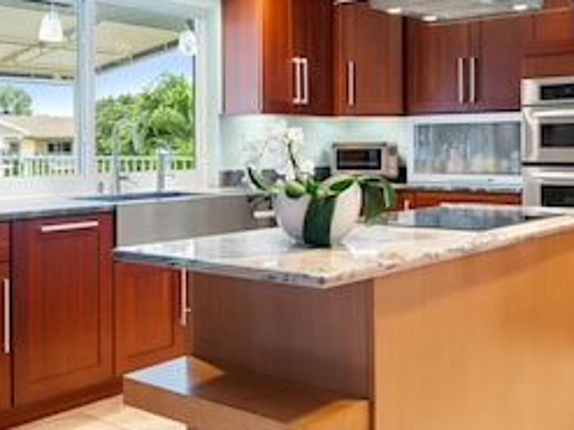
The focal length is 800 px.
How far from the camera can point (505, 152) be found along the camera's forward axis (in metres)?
5.45

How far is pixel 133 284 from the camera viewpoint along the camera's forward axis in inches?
155

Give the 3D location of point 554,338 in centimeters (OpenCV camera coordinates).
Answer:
(96, 44, 305)

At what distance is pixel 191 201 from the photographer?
4163 mm

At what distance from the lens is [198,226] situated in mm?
4236

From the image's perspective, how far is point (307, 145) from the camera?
5.86m

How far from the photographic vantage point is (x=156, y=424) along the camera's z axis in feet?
11.8

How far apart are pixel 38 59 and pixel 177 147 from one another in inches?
44.6

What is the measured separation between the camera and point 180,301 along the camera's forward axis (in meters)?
4.23

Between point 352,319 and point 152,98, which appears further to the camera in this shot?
point 152,98

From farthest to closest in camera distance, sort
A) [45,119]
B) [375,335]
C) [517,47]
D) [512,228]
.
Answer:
[517,47] → [45,119] → [512,228] → [375,335]

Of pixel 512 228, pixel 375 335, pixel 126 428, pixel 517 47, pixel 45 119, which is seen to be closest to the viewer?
pixel 375 335

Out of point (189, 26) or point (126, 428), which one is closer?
point (126, 428)

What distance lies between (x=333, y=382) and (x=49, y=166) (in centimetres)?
266

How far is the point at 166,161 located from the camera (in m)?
4.85

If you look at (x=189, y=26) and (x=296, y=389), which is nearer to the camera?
(x=296, y=389)

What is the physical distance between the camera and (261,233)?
2.71m

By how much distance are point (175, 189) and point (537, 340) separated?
104 inches

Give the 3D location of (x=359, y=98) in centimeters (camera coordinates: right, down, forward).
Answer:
(49, -82, 559)

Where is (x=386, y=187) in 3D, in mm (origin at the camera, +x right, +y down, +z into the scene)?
(295, -89, 2447)

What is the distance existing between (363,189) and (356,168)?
131 inches

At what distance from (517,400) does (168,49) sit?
3.16 metres

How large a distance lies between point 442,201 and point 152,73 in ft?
6.48
